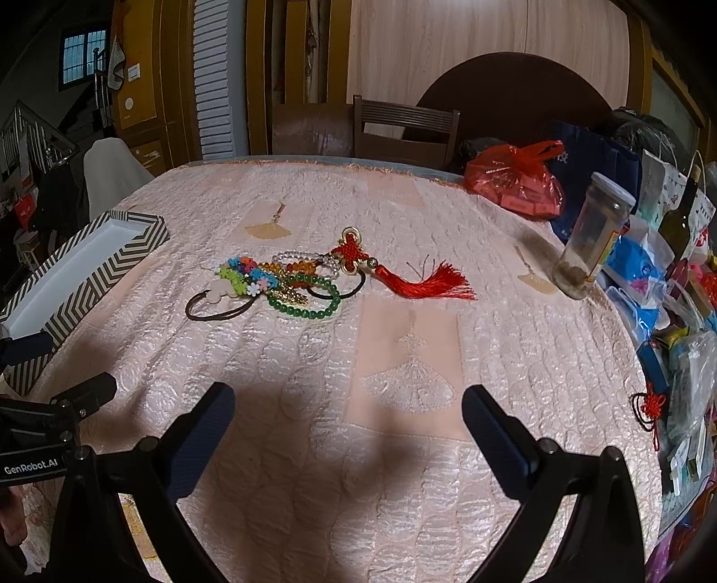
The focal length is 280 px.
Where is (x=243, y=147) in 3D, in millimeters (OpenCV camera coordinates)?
(-502, -778, 1111)

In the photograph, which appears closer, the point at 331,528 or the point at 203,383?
the point at 331,528

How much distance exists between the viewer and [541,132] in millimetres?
772

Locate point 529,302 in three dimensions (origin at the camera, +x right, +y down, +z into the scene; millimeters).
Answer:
(224, -6, 283)

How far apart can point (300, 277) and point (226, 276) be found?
0.086 m

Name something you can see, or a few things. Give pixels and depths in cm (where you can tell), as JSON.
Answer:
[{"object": "red plastic bag", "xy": [516, 180], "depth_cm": 42.8}, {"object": "green bead bracelet", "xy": [309, 298]}, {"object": "glass jar", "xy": [592, 238]}, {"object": "red knot tassel", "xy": [411, 289], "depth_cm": 28.1}]

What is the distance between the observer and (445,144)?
2.745 ft

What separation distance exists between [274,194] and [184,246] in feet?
0.633

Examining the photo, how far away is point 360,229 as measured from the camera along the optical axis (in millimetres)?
368

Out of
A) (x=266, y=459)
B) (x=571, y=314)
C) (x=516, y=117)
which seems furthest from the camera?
(x=516, y=117)

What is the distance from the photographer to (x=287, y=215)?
15.49 inches

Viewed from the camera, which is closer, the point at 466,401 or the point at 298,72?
the point at 466,401

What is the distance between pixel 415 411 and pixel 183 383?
0.187m

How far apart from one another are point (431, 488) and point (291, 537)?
9.7 centimetres

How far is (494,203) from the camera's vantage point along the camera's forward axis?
0.466 metres

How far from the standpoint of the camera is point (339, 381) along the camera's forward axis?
0.678 feet

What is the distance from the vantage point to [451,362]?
22.2 cm

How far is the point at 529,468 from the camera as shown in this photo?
0.178 feet
